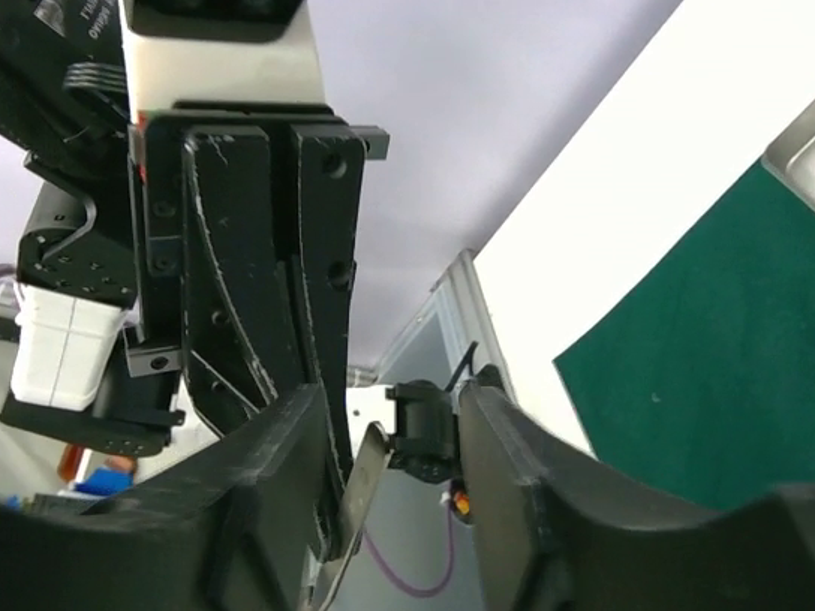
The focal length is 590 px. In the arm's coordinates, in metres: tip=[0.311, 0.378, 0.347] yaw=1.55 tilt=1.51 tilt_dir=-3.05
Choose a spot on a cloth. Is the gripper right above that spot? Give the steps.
Cloth: pixel (724, 385)
Going straight down, the gripper lands: right of the picture
Error right in the picture: about -0.096 m
Error up in the picture: about 0.119 m
Picture right, in the arm's axes = (cos(yaw), sin(yaw)) = (cos(1.55), sin(1.55)) = (0.021, 1.000)
Picture up, in the arm's axes = (-sin(yaw), cos(yaw)) = (-1.000, 0.021)
Move = error right * picture right + error up * picture up = -0.096 * (0.021, 1.000) + 0.119 * (-1.000, 0.021) = (-0.121, -0.094) m
Target = tip + move = (0.311, 0.378) + (-0.121, -0.094) = (0.190, 0.284) m
Distance to move = sqrt((-0.121)^2 + (-0.094)^2) = 0.153 m
Lined up (within 0.02 m)? 0.153 >= 0.02, so no
